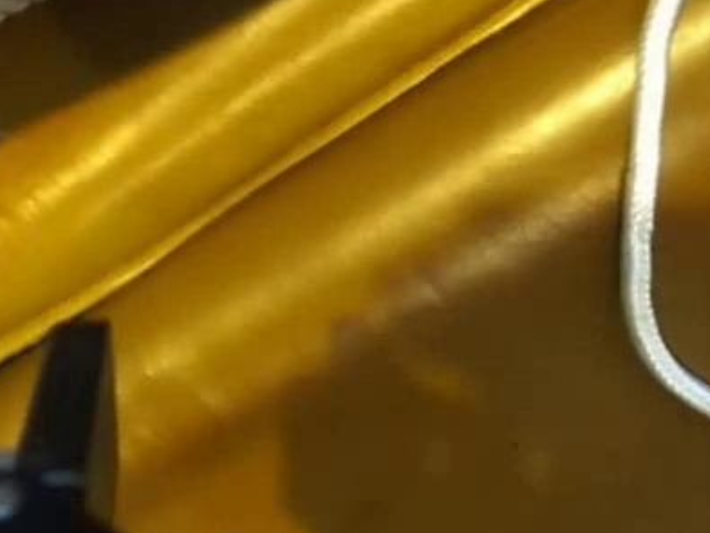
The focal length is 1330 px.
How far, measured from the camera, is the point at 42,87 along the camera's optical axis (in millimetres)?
308

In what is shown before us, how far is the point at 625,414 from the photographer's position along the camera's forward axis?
12.37 inches

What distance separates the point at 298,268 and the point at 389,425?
0.04 metres

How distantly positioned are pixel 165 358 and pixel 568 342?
9.6 centimetres

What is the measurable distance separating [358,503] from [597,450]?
2.26 inches

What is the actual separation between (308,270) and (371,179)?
0.03 meters

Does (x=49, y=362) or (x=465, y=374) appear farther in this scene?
(x=465, y=374)

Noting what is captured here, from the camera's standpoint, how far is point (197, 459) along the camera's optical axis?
324mm

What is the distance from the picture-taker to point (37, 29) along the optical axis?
307 mm

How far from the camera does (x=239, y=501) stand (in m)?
0.33

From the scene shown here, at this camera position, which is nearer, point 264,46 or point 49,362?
point 49,362

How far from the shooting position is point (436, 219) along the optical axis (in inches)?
12.25

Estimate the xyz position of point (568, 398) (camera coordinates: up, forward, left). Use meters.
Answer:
(-0.031, 0.315, -0.049)

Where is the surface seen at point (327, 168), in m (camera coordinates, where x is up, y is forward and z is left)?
(0.023, 0.313, 0.007)

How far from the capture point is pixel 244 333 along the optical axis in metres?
0.32

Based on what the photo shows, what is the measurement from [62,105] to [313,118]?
6.0cm

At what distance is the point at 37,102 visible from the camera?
30.9cm

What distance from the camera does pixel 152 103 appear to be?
30.8 centimetres

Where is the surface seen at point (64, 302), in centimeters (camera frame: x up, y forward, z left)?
(-0.9, 31.6, 7.1)

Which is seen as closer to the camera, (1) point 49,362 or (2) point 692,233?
(1) point 49,362

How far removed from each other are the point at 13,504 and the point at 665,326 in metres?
0.22
